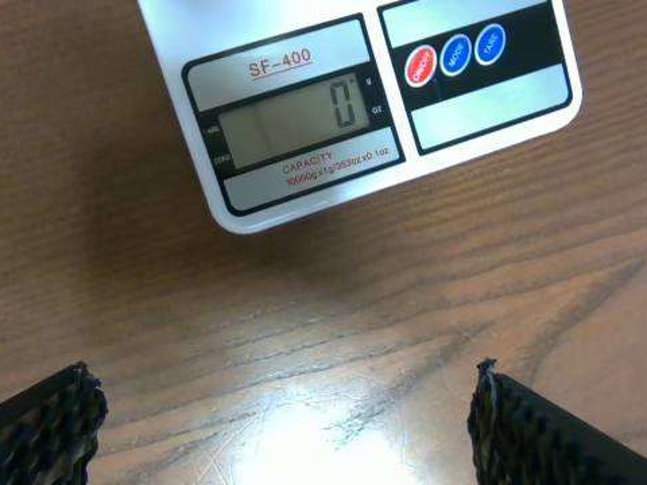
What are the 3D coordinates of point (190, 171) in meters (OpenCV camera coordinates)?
(-0.051, -0.027, 0.165)

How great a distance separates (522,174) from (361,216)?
71mm

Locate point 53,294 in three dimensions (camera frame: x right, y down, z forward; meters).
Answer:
(-0.100, 0.019, 0.154)

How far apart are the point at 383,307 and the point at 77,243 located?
0.120 meters

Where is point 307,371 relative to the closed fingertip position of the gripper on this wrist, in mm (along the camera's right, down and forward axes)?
(2, 16, 75)

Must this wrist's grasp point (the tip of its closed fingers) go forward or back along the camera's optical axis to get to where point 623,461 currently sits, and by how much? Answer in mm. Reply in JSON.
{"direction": "back", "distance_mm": 27}

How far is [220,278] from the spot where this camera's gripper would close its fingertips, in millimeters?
79

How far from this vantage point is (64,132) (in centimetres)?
15.7

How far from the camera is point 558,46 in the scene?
0.571 ft

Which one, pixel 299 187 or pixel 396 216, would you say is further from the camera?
pixel 396 216

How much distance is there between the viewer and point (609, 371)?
192 millimetres

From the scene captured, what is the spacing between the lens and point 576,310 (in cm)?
19.0

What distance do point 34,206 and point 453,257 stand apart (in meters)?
0.163

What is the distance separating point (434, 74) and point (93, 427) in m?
0.155

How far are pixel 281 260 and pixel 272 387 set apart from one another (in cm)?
4.9

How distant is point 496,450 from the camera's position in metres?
0.089

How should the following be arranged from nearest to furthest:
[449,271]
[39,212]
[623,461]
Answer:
[623,461] < [39,212] < [449,271]

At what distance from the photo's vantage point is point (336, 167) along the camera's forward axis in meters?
0.159

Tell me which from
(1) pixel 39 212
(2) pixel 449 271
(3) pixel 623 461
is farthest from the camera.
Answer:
(2) pixel 449 271

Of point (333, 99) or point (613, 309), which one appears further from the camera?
point (613, 309)

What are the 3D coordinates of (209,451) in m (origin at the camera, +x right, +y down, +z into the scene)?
(-0.043, 0.079, 0.162)

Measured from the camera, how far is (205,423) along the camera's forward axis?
0.162 metres

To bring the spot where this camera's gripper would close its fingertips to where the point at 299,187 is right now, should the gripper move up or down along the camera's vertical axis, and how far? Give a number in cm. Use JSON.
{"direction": "up", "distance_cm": 5.3}

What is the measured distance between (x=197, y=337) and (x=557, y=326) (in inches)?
5.79

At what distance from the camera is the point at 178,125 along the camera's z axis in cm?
14.8

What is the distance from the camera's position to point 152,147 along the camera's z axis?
0.533ft
